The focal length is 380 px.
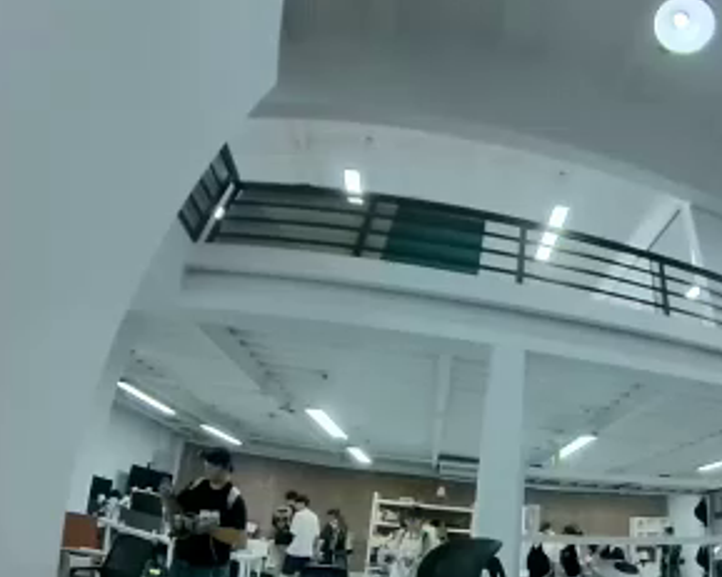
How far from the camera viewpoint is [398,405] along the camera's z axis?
15.732 feet

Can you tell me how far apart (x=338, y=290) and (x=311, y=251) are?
598mm

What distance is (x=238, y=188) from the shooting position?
4070 millimetres

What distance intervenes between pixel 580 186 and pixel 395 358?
4202mm

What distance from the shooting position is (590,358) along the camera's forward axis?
93.05 inches

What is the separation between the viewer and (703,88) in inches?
125.88

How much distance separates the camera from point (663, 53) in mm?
3223

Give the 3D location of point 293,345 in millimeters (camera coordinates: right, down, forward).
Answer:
(-682, 553, 4003)

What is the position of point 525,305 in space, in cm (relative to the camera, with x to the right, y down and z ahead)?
(116.2, 9.1, 258.6)

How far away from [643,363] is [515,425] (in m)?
1.19

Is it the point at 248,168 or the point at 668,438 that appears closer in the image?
the point at 668,438

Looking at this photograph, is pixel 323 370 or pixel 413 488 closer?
pixel 323 370

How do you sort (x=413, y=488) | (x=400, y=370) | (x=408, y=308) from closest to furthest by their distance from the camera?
(x=408, y=308)
(x=400, y=370)
(x=413, y=488)

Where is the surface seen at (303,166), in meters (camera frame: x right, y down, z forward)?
(-1.075, -2.171, 7.333)

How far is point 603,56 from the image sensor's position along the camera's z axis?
3.62 m

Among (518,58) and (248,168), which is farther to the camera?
(248,168)

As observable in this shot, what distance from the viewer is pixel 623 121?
12.362ft

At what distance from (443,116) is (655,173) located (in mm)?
2503

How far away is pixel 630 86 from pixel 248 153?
611.0cm

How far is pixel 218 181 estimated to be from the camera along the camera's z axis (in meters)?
3.77

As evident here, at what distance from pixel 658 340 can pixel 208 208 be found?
4023mm

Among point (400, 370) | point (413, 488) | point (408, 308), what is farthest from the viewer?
point (413, 488)

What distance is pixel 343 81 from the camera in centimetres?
453.7
